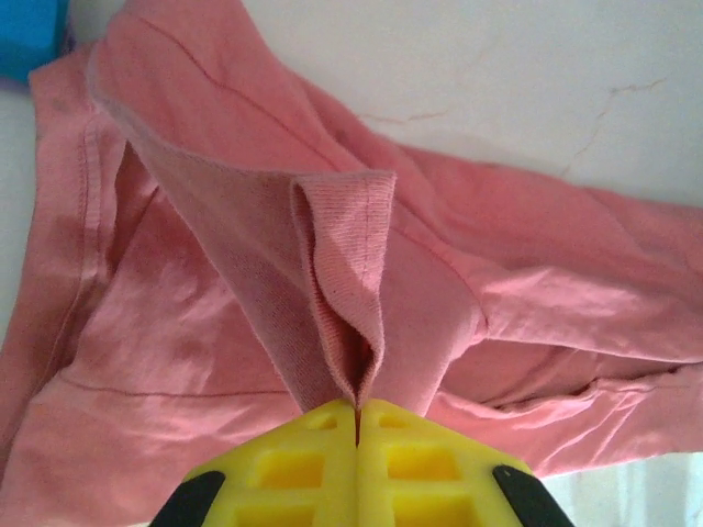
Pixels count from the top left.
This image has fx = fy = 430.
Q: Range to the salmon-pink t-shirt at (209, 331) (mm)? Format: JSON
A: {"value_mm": 249}
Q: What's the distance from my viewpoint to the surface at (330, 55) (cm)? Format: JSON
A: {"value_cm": 25.1}
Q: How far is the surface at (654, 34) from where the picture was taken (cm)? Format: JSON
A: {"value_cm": 35.4}
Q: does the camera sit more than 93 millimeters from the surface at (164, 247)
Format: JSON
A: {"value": true}
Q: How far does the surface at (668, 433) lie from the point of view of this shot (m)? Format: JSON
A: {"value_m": 0.451}
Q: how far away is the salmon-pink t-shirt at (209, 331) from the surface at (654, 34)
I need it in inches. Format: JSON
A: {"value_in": 16.4}
